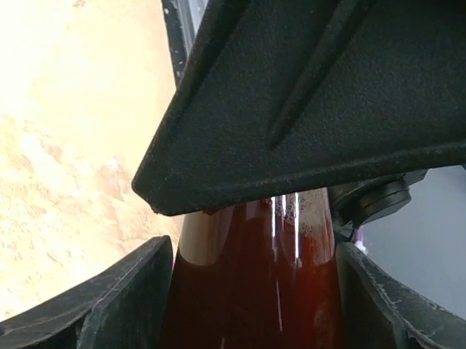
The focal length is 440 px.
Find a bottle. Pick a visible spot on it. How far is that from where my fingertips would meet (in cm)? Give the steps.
Where the fingertips would meet: at (254, 249), depth: about 14.8 cm
Bottle: at (251, 346), depth: about 10.0 cm
Forward = object depth - fingertip depth = 10.0 - 14.8 = -4.8 cm
Right of the fingertips: about 0.1 cm
Down from the fingertips: about 1.4 cm
Straight-line distance = sqrt(forward^2 + right^2 + down^2) = sqrt((-4.8)^2 + 0.1^2 + 1.4^2) = 5.0 cm
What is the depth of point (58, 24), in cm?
33.2
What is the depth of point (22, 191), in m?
0.253
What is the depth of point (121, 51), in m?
0.358
